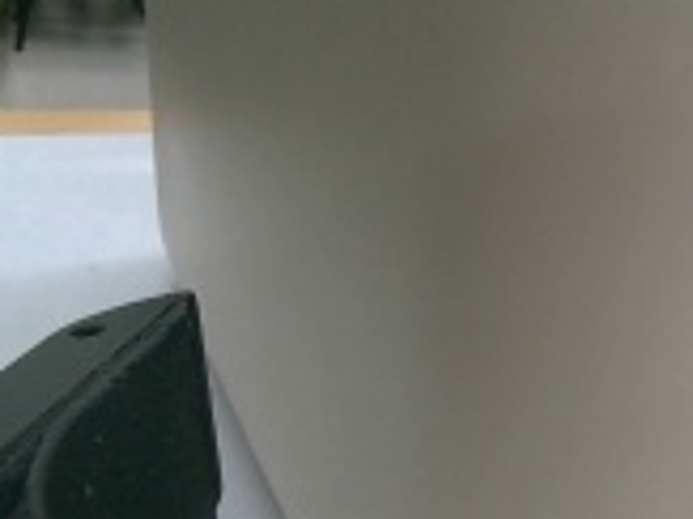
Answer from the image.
1. How far does pixel (448, 27) sit from pixel (355, 134)? I need it in cm.
3.2
2. Who is nearer to the camera, pixel (57, 406) or pixel (448, 27)?
pixel (57, 406)
3. How far off is pixel (597, 155) from whoever took this picture? I need it in cm.
9.5
4. Tell me if pixel (355, 134) is nearer to the camera than 5 cm. Write 1 for yes and 0 for no.
0
5. Pixel (121, 453) is it farther from camera than pixel (10, 2)? Write 1 for yes and 0 for no.
0
6. For the log: distance between pixel (597, 155) and pixel (10, 2)? I need it in cm.
344.3
7. How far is pixel (180, 427) from me, looking through this camera? I need it in cm.
9.1
